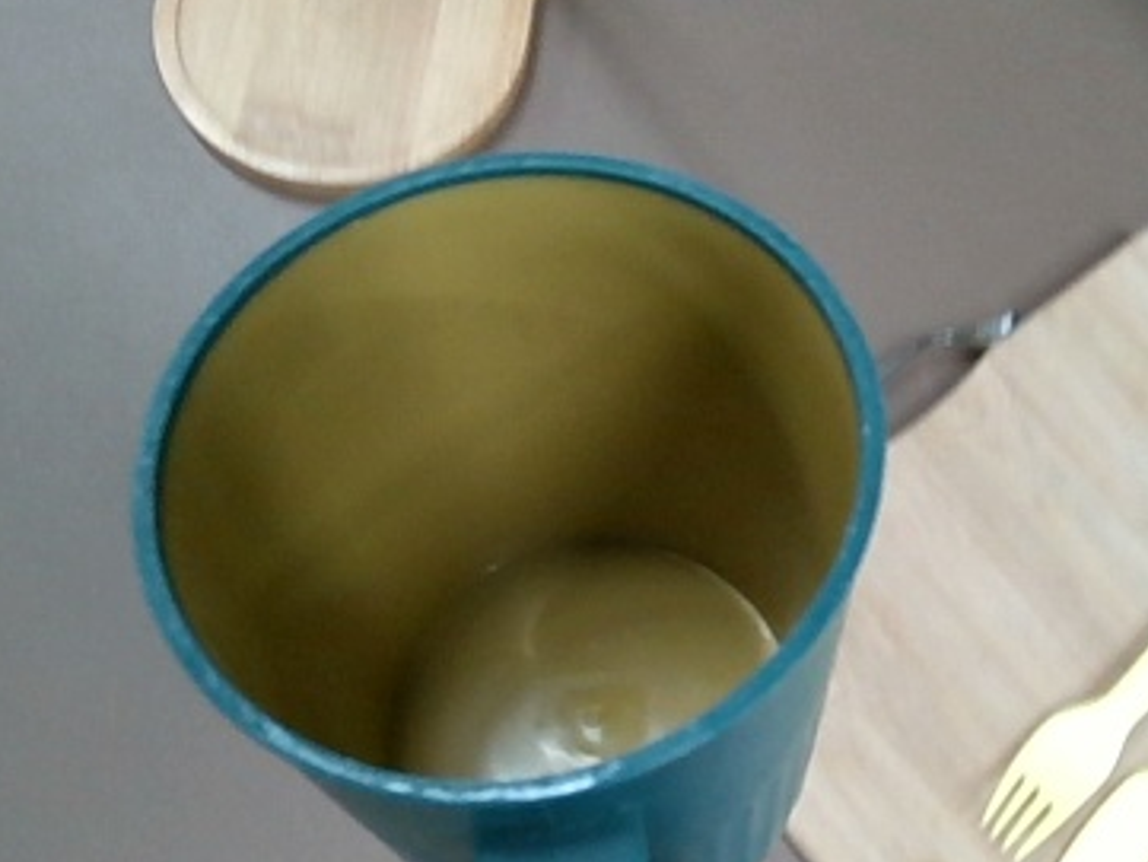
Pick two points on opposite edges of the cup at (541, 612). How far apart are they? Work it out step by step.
Real span ≈ 7.4 cm
Endpoints: (316, 783), (872, 364)
Span in pixels = √((872 - 316)² + (783 - 364)²) = 696 px
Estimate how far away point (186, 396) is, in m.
0.140
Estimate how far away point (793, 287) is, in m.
0.146
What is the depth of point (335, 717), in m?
0.179
